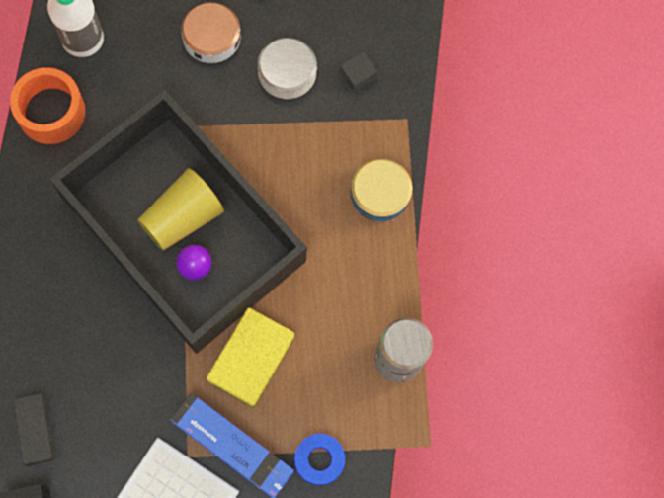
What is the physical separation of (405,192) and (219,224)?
26.5 centimetres

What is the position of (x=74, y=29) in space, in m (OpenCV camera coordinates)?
(-0.358, -0.306, 1.578)

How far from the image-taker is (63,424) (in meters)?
1.521

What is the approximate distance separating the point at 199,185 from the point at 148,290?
15.8 cm

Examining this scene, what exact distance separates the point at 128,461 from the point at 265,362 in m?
0.224

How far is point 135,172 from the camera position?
161.4 cm

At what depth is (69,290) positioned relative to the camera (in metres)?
1.570

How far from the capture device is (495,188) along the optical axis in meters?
2.438

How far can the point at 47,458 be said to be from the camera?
1.481 metres

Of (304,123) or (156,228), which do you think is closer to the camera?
(156,228)

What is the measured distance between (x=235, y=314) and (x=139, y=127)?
0.299 m

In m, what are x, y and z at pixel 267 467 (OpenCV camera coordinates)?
(-0.084, 0.284, 1.475)

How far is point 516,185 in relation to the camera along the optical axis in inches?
96.14

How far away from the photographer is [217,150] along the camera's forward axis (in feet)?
5.089

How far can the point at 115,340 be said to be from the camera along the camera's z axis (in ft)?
5.097

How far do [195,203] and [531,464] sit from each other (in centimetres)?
107.5

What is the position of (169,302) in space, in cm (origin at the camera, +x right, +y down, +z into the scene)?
(-22.4, 7.4, 156.6)

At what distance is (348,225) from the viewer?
1.608 m

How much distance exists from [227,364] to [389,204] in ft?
1.034
